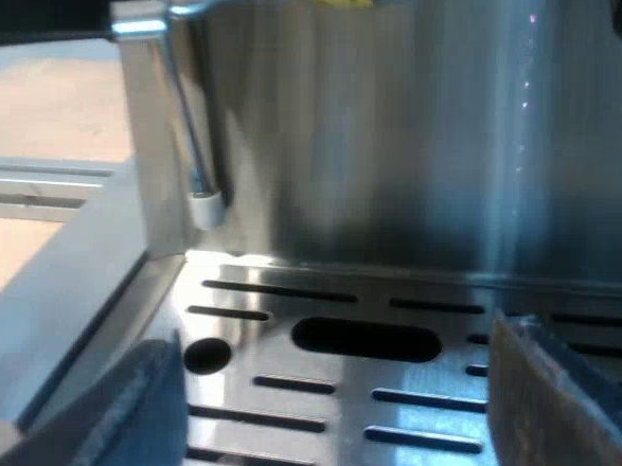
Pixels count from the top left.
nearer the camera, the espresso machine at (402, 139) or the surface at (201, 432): the surface at (201, 432)
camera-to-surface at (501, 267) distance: 26.1 centimetres
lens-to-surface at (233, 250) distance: 28.6 centimetres
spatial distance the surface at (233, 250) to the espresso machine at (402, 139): 9.2 centimetres
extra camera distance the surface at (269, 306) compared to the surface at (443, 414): 5.0 centimetres
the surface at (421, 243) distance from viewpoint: 26.4 centimetres
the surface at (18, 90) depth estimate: 62.8 centimetres
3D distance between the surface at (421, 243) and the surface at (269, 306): 6.7 centimetres
